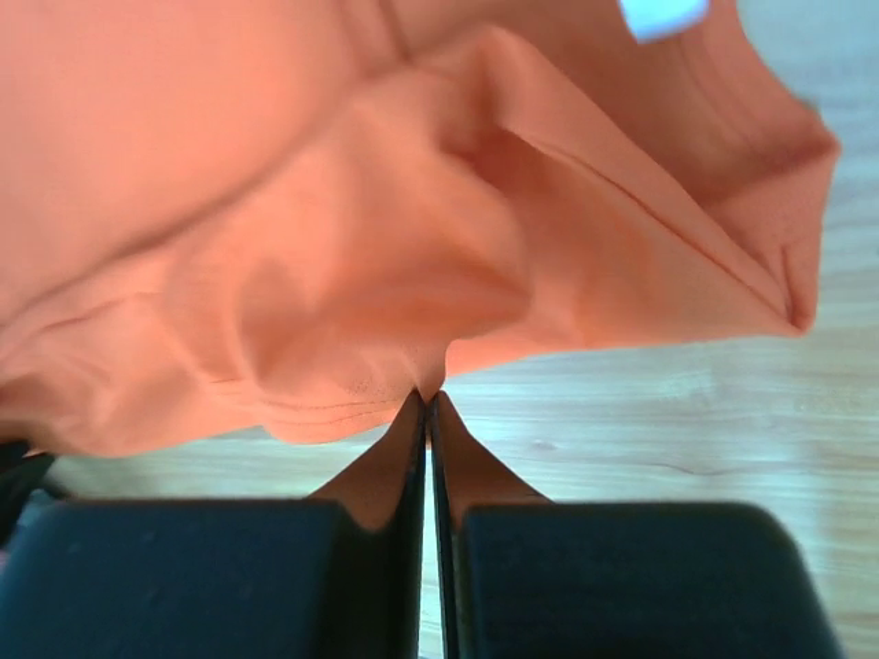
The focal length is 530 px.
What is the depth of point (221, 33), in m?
0.165
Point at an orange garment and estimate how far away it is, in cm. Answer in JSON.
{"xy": [284, 212], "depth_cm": 19.5}
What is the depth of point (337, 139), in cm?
16.7
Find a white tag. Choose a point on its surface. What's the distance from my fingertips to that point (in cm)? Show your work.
Where the fingertips would meet: pixel (429, 400), depth ≈ 14.9 cm
White tag: pixel (648, 21), depth ≈ 12.3 cm
Ahead = object depth - fingertip depth = 12.3 - 14.9 = -2.6 cm
Right of the fingertips ≈ 5.1 cm
Down from the fingertips ≈ -9.2 cm
Distance = √(ahead² + right² + down²) = √((-2.6)² + 5.1² + (-9.2)²) = 10.8 cm
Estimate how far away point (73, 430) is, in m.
0.379
